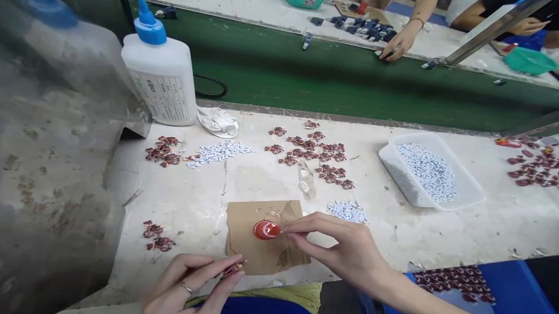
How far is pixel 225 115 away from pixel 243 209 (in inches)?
8.53

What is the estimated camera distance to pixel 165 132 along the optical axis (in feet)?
1.069

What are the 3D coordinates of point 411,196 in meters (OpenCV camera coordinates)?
(0.266, 0.110, 0.410)

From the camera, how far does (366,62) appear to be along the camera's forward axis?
71.3cm

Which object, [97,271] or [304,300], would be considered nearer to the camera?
[97,271]

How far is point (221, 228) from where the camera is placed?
0.864 ft

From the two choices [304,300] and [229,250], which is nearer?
[229,250]

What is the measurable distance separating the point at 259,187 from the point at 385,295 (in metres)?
0.235

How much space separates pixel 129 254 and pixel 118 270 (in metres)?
0.026

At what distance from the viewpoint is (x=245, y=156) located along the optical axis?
1.144ft

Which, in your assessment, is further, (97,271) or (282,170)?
(282,170)

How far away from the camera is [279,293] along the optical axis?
13.79 inches

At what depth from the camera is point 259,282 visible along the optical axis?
234 mm

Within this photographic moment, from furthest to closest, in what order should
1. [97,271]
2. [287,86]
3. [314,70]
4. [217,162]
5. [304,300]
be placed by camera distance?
[314,70]
[287,86]
[304,300]
[217,162]
[97,271]

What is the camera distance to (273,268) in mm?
249

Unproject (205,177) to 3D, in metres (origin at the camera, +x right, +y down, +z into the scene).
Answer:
(-0.126, 0.046, 0.303)

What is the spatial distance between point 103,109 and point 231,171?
7.70 inches

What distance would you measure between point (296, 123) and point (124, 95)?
307 mm

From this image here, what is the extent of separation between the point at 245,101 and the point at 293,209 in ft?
1.022

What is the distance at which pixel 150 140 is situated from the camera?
0.306m

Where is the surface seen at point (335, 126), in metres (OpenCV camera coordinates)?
(0.123, -0.087, 0.472)

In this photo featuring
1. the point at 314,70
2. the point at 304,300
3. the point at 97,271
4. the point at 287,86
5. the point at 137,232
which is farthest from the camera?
the point at 314,70

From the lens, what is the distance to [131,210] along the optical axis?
237mm
